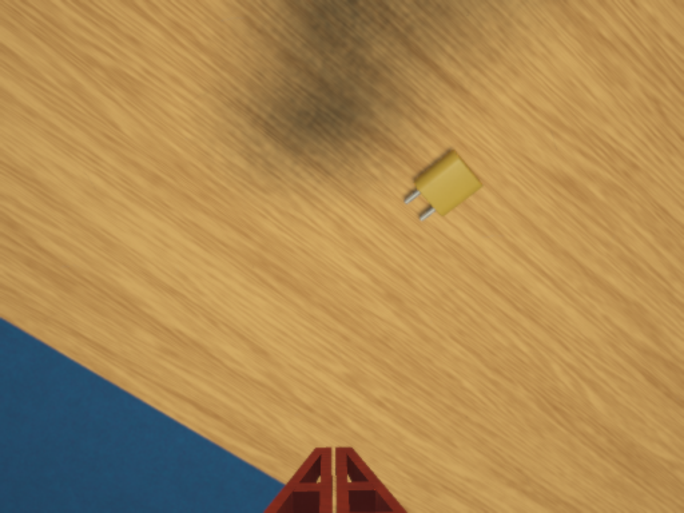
I want to know how far the charger at [445, 185] is from the camera.
40.8 centimeters
what is distance of the surface at [559, 504] to the camera
58.4 centimeters
In this picture, how far from the camera is the surface at [274, 278]?
47.2 centimeters
Who is nearer to the camera, the surface at [452, 454] or the surface at [139, 102]?
the surface at [139, 102]
How do the surface at [217, 118] and the surface at [519, 396] compare, which is closer to the camera?
the surface at [217, 118]
How far from the camera would you say the surface at [482, 498] is?
58.6 centimeters
